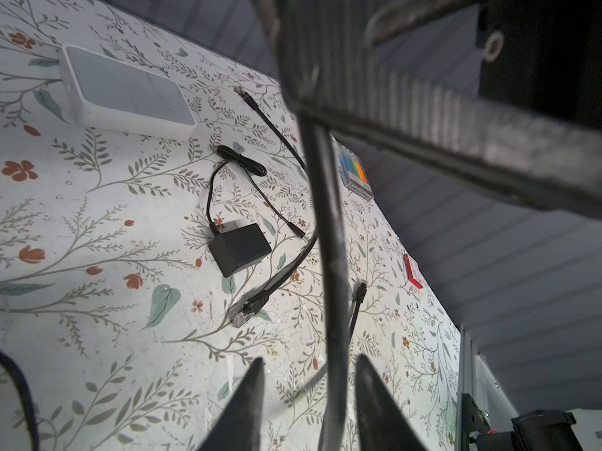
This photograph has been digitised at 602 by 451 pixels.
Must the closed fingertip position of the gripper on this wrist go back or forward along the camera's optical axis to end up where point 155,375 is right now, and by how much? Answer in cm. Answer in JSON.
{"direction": "forward", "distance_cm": 7.8}

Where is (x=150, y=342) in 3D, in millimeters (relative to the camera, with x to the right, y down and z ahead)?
(-104, 76, 179)

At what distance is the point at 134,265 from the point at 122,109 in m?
0.136

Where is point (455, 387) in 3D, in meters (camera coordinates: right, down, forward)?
(0.280, 0.273, 0.448)

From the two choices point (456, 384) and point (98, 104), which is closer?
point (98, 104)

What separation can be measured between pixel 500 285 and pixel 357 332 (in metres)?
0.448

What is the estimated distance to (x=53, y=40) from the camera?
248 mm

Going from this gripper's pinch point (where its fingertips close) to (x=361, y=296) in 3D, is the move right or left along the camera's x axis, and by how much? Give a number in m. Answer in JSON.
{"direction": "right", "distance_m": 0.089}

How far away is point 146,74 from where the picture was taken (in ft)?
0.911

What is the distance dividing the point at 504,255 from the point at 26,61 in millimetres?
789

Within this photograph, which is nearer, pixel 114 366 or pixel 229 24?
pixel 114 366

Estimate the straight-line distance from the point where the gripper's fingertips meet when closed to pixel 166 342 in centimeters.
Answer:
13.7

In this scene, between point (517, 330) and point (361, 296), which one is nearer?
point (361, 296)

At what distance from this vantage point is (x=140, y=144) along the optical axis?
0.254m

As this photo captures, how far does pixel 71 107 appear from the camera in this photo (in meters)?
0.226

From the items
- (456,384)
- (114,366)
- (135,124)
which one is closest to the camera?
(114,366)

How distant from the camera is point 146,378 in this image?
0.169m

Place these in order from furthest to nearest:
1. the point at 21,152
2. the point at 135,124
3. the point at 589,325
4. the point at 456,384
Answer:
the point at 589,325 > the point at 456,384 > the point at 135,124 > the point at 21,152

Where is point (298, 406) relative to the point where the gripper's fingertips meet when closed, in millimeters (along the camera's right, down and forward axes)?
(-4, 102, 134)

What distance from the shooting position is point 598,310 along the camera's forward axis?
0.483 meters

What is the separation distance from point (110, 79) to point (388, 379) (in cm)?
44.1

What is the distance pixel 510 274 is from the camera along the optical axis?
554 millimetres

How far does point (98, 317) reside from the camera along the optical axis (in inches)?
6.58

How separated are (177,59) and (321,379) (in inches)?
17.07

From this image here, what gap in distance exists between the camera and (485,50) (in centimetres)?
7.0

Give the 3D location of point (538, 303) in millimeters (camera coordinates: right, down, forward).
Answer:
(521, 159, 535)

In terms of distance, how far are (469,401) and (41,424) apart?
559 millimetres
